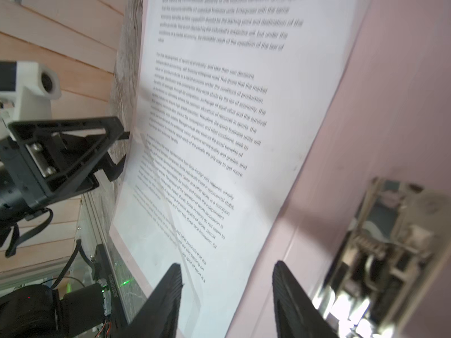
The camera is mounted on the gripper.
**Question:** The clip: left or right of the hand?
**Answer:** Right.

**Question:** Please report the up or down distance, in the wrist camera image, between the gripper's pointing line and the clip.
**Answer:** Up by 0.6 inches.

